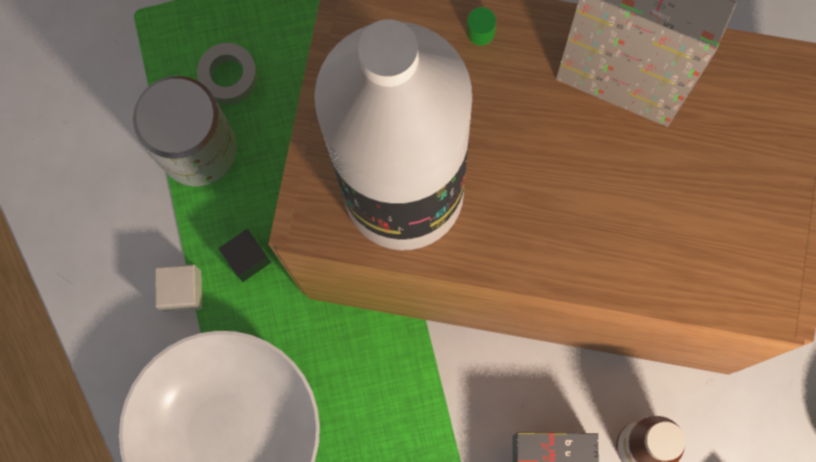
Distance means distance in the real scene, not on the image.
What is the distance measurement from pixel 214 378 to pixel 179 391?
33 millimetres

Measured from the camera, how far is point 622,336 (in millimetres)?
1035

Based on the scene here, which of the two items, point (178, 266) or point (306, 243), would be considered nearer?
point (306, 243)

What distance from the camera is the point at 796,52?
95.4 centimetres

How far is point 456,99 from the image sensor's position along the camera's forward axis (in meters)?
0.69

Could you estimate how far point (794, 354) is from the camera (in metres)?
1.15

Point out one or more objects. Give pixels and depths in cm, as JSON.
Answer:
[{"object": "box", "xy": [643, 51], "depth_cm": 83.0}, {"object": "bottle", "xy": [396, 131], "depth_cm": 67.8}]

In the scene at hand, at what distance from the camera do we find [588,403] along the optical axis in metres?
1.15

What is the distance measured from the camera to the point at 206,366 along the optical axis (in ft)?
3.76

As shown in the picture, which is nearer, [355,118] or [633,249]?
[355,118]

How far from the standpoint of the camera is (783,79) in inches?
37.40

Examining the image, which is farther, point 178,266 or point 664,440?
point 178,266

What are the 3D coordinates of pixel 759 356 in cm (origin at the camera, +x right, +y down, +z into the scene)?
(27.7, 9.9, 100.5)

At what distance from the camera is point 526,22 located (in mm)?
963

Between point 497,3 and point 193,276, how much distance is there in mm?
377

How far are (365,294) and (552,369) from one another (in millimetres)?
200

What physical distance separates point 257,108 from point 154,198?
0.422ft

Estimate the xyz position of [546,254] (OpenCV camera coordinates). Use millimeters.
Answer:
(100, 17, 928)
